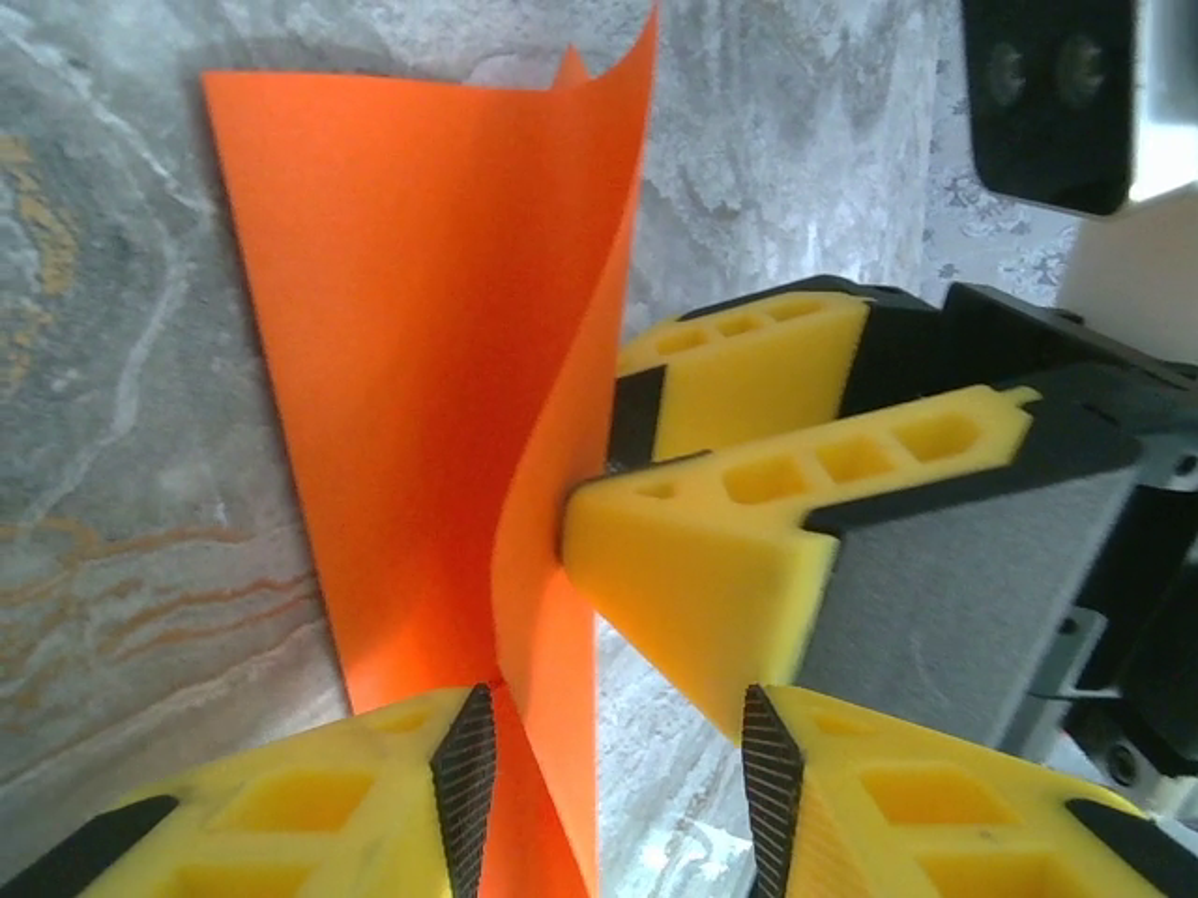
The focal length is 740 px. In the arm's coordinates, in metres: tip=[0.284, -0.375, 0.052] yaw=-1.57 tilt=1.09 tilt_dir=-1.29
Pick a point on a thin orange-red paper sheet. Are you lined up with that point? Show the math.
Thin orange-red paper sheet: at (435, 232)
Where the gripper would land if lowered vertically: (404, 659)
Offset right in the image ≈ 0.006 m
Offset up in the image ≈ 0.062 m
Image right, in the arm's axes = (cos(yaw), sin(yaw)) = (cos(-1.57), sin(-1.57)) = (0.001, -1.000)
Image up, in the arm's axes = (-sin(yaw), cos(yaw)) = (1.000, 0.001)
Move = offset right · image right + offset up · image up = 0.006 · (0.001, -1.000) + 0.062 · (1.000, 0.001) = (0.062, -0.006) m
Target = tip + move = (0.284, -0.375) + (0.062, -0.006) = (0.346, -0.381) m
Length of the move = √(0.062² + (-0.006)²) = 0.062 m
Lined up (within 0.02 m)? 0.062 ≥ 0.02, so no
